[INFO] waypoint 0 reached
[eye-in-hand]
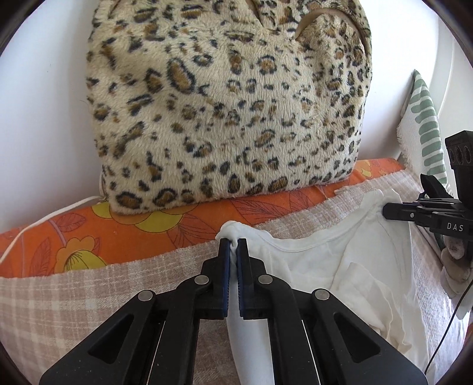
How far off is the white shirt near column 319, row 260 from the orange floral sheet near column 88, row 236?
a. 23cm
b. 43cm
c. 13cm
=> a
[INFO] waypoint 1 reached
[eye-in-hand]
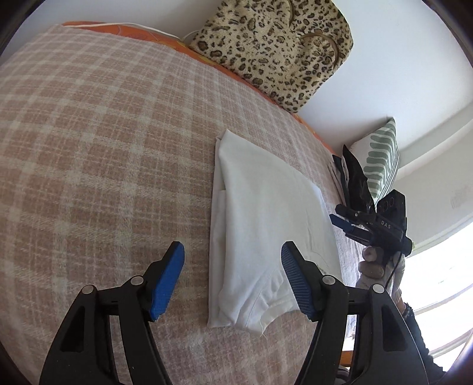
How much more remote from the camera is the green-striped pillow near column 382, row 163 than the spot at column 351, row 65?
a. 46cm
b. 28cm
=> b
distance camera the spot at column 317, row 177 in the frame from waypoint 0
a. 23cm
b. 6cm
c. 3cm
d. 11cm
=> a
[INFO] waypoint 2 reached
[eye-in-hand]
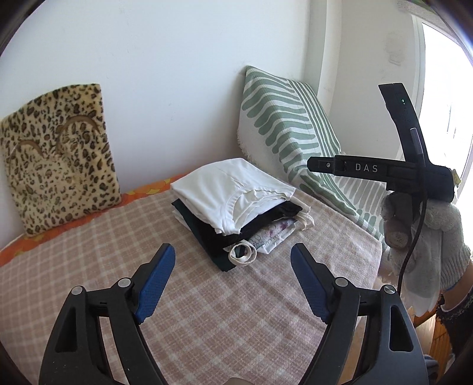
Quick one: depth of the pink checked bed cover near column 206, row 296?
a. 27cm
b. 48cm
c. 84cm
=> a
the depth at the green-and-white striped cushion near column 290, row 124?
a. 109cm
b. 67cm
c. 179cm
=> b
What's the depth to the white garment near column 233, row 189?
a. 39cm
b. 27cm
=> a
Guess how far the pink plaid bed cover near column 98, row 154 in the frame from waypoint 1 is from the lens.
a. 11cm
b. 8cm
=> a
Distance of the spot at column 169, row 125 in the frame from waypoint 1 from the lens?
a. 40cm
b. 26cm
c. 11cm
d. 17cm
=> d
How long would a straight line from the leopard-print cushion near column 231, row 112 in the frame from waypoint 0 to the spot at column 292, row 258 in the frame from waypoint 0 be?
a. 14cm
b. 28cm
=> a
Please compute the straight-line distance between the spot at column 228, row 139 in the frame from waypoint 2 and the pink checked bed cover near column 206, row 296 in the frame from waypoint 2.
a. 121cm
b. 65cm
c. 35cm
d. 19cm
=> b
